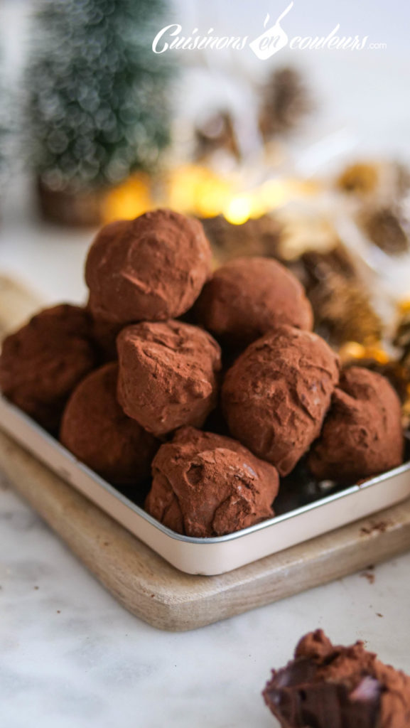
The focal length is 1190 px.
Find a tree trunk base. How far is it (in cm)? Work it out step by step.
Location: (69, 207)
Endpoints: (38, 200), (101, 212)
Size in pixels = √((101 - 38)² + (212 - 200)²) = 64 px
True size ≈ 3.1 cm
Distance from the camera = focal length × true size / size in pixels = 1190 × 3.1 / 64 = 57.6 cm
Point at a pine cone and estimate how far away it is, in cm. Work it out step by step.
Location: (283, 103)
Endpoints: (265, 142), (295, 70)
Size in pixels = √((295 - 265)² + (142 - 70)²) = 78 px
True size ≈ 3.4 cm
Distance from the camera = focal length × true size / size in pixels = 1190 × 3.4 / 78 = 51.9 cm
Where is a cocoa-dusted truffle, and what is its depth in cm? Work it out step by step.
Location: (281, 394)
Endpoints: (261, 457), (300, 330)
Size in pixels = √((300 - 261)² + (457 - 330)²) = 133 px
True size ≈ 3.5 cm
Distance from the camera = focal length × true size / size in pixels = 1190 × 3.5 / 133 = 31.3 cm
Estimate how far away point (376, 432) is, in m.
0.32
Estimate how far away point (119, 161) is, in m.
0.52
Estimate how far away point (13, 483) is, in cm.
35.0
